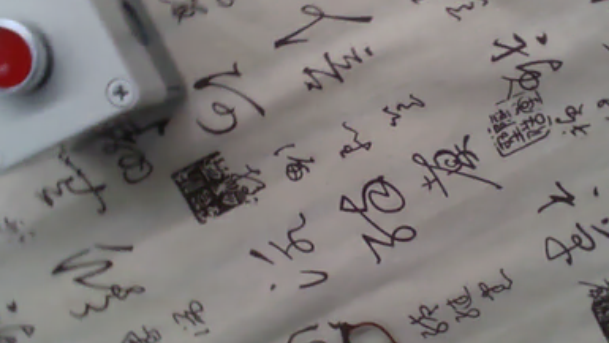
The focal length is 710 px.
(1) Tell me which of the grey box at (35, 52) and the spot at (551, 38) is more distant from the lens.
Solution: spot at (551, 38)
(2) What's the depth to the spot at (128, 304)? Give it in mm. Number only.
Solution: 392
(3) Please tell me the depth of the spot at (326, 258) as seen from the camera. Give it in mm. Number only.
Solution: 381
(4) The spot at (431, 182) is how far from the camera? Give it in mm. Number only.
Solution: 371
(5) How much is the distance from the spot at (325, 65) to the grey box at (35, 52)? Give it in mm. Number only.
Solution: 139
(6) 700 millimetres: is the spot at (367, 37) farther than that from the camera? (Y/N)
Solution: N
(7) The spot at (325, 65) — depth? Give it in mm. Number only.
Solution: 364
